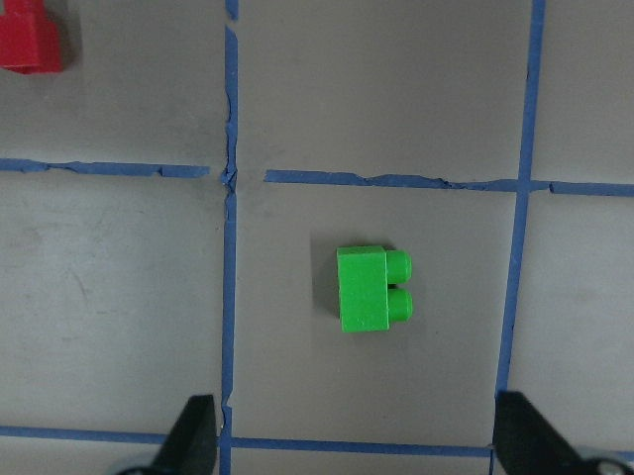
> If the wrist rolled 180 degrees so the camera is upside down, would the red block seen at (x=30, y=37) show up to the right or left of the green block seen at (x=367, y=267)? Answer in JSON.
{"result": "right"}
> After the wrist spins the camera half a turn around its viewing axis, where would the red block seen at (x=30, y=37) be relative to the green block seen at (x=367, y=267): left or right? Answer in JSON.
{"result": "right"}
